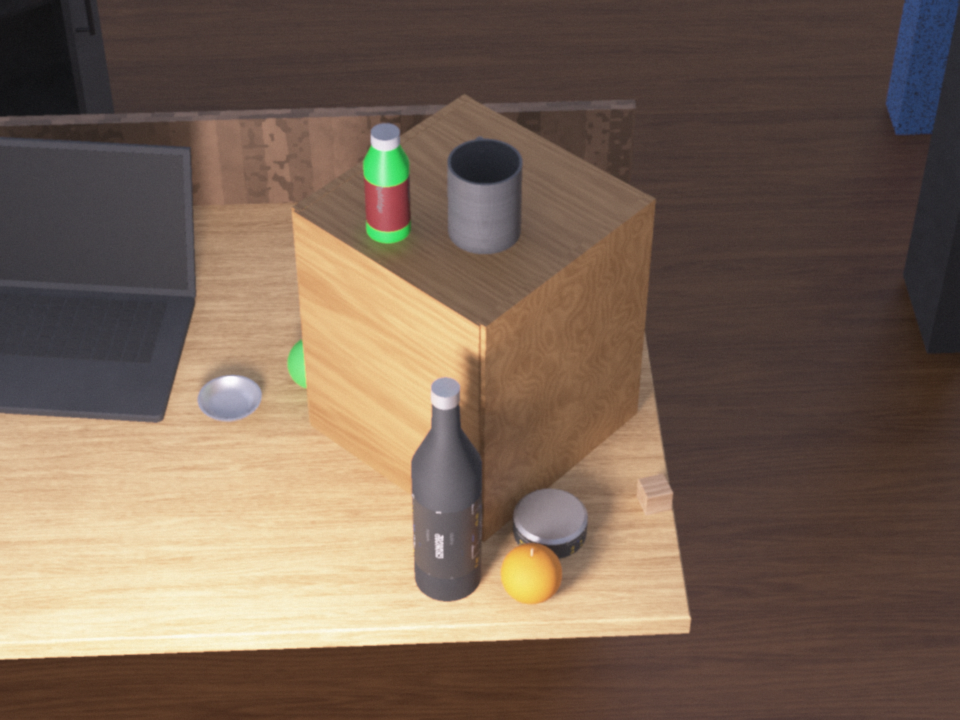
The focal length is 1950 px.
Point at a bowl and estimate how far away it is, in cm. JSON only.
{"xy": [229, 398], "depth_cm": 240.6}
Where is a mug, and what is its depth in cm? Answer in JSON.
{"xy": [484, 195], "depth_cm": 203.6}
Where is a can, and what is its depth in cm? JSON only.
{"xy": [551, 521], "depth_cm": 222.3}
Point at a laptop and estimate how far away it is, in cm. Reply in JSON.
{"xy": [94, 277], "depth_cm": 252.6}
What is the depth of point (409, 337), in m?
2.12
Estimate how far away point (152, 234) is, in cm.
249.4
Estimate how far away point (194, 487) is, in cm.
230.6
